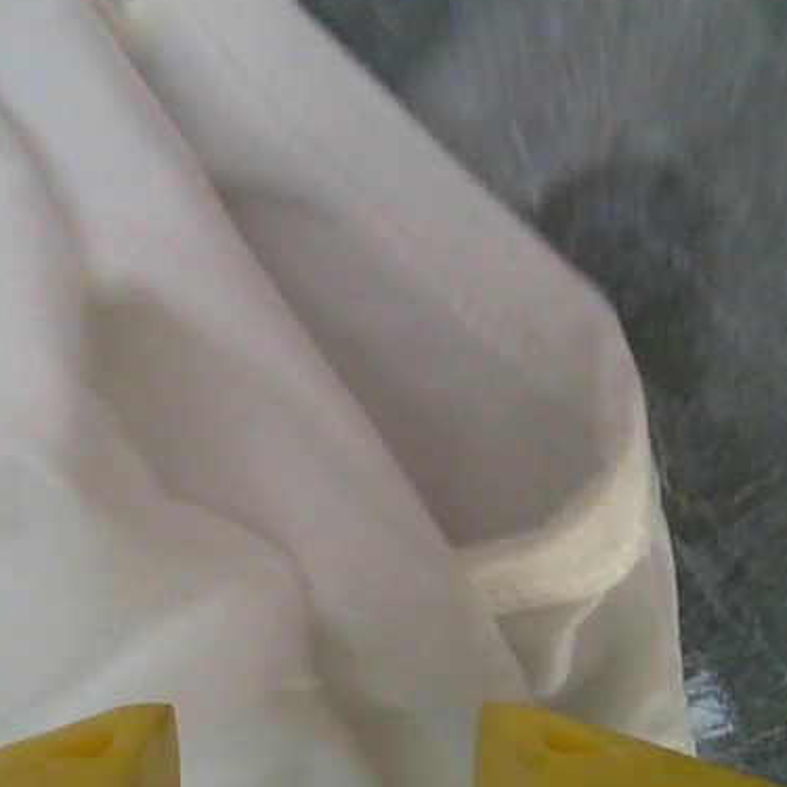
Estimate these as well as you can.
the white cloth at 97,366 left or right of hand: left
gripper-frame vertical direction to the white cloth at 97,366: up
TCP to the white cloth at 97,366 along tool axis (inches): 1.9
